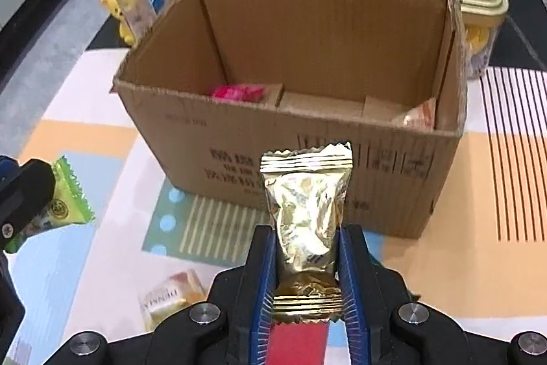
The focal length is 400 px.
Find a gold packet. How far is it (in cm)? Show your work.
Position in the image: (306, 221)
Edge pixels: (305, 149), (316, 322)
Apparent size = sqrt((316 - 305)^2 + (322 - 149)^2) = 173 px
Physical size ≈ 5.4 cm
Distance = focal length * physical size / apparent size = 400 * 5.4 / 173 = 12.5 cm
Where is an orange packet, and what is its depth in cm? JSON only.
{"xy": [415, 114], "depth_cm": 33.6}
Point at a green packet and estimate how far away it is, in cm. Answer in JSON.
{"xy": [68, 202], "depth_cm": 14.6}
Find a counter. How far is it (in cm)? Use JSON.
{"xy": [529, 202], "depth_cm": 33.6}
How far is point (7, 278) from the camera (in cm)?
8.0
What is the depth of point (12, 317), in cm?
7.4
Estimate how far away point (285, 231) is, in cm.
11.4
